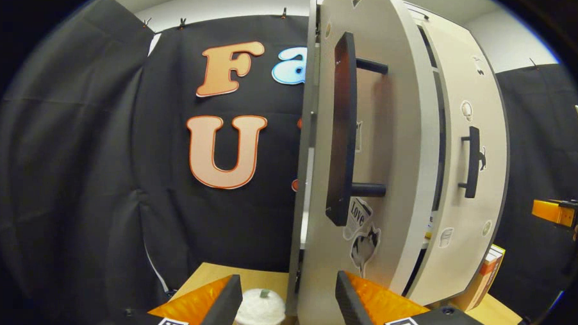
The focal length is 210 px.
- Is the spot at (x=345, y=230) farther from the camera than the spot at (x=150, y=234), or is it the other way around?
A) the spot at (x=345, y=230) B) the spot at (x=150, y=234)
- B)
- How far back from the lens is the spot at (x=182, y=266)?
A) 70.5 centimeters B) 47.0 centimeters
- A)
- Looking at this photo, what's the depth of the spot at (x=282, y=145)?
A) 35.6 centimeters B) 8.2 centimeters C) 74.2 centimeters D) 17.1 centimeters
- C)
